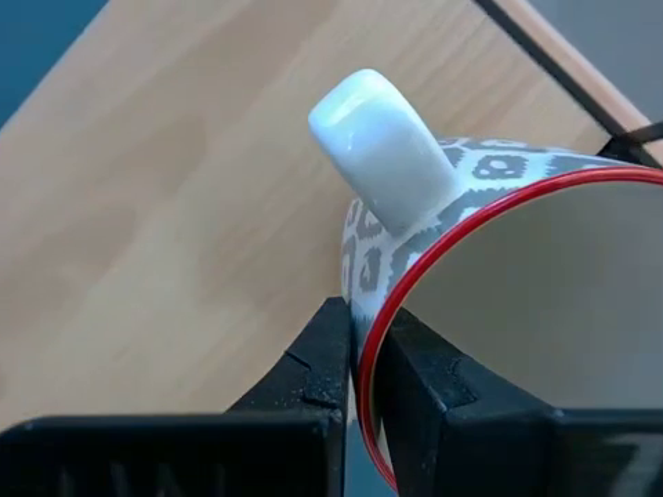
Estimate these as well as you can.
Query: Looking at this photo, what's the depth of the surface at column 46, row 209?
A) 28.9cm
B) 19.0cm
Result: B) 19.0cm
Query: Which sits in front relative to the camera, the surface at column 413, row 221 or the surface at column 212, row 325?
A) the surface at column 212, row 325
B) the surface at column 413, row 221
Result: B) the surface at column 413, row 221
Query: How far into the scene is the surface at column 571, row 229, counting from the camera?
A) 10.4cm
B) 5.6cm
Result: A) 10.4cm
Query: Is the surface at column 333, row 43 less than 36cm away from where the picture was taken?
A) Yes
B) No
Result: A) Yes
